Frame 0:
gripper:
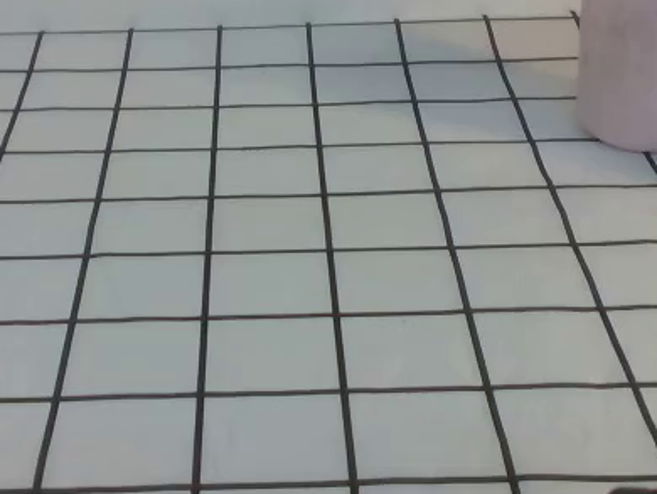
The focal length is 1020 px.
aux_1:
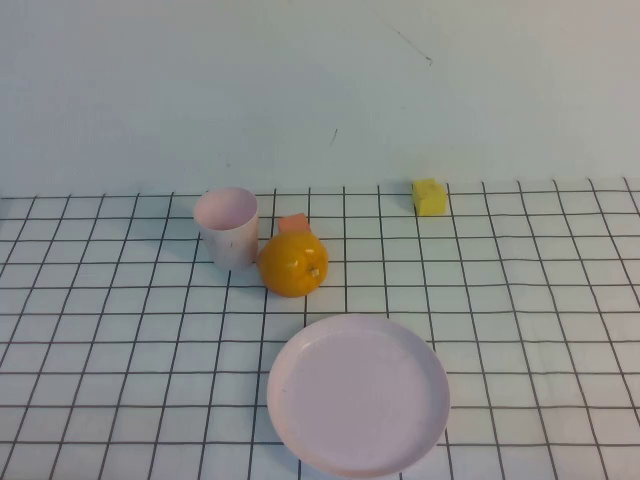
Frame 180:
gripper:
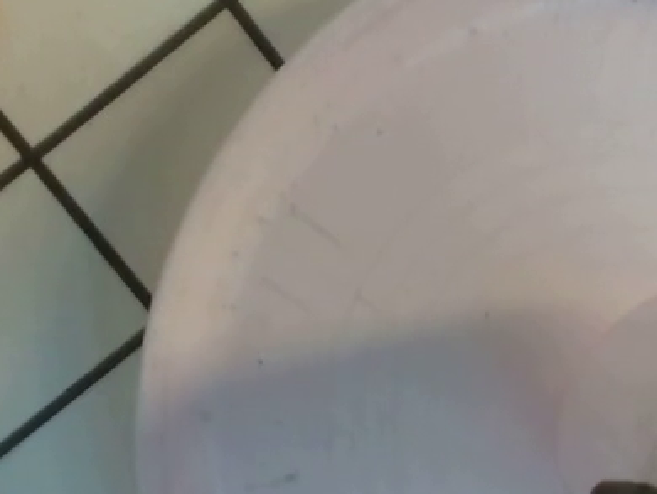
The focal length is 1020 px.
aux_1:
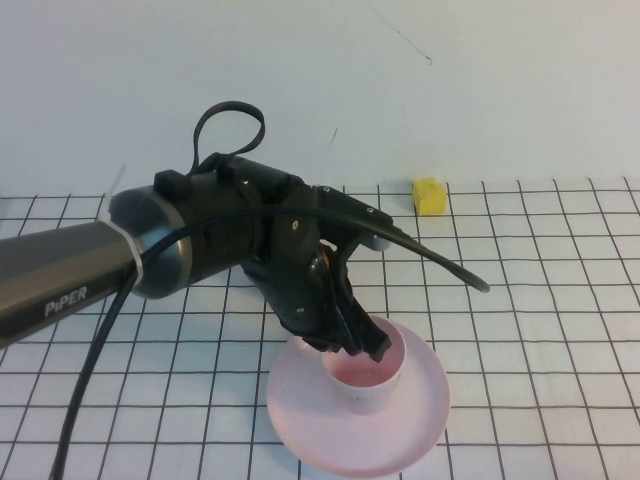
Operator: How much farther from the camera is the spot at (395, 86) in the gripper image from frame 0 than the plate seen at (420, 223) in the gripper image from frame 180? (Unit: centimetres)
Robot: 32.4 centimetres
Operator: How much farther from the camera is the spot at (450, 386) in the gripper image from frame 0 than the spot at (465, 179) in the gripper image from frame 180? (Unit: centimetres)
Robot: 15.2 centimetres
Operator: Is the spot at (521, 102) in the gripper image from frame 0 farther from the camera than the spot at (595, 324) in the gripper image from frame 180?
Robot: yes
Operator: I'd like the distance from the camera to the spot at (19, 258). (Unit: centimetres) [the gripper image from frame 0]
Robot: 40.6 centimetres
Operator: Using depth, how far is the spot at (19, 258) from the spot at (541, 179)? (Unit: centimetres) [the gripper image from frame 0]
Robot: 22.5 centimetres
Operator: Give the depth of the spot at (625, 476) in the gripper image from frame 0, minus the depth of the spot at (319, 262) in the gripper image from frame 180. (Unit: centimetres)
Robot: 12.4 centimetres
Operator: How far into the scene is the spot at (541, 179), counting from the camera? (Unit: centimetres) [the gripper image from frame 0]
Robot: 45.8 centimetres
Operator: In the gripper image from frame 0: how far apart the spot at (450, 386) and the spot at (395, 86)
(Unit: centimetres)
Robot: 21.5 centimetres
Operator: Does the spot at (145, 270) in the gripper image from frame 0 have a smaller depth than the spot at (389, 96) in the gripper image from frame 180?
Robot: no
